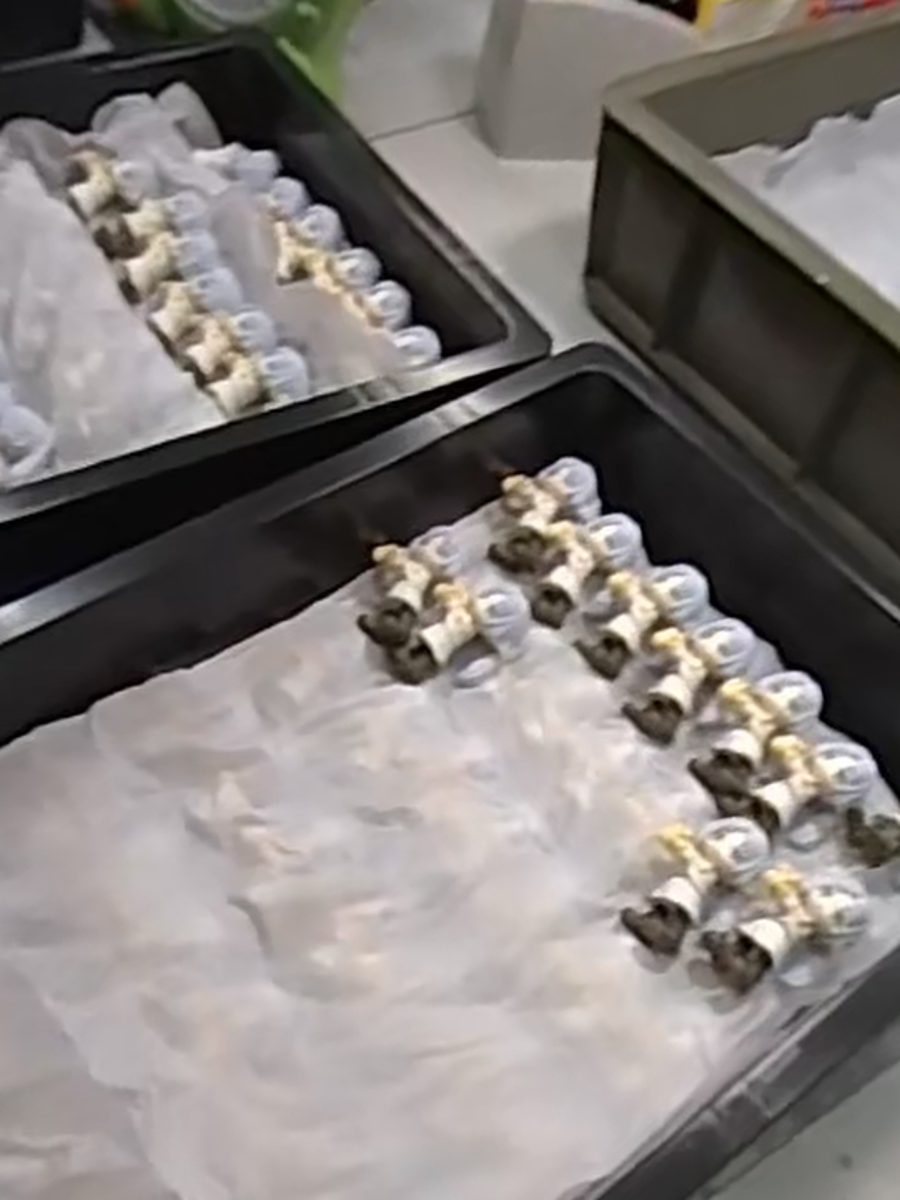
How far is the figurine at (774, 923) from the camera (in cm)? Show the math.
Endpoints: (702, 959), (860, 885)
True span ≈ 6.7 cm
Apparent span = √((860 - 702)² + (959 - 885)²) = 174 px
Focal length ≈ 1270 px
Distance from the camera = focal length · true span / apparent span = 1270 · 6.7 / 174 = 48.9 cm
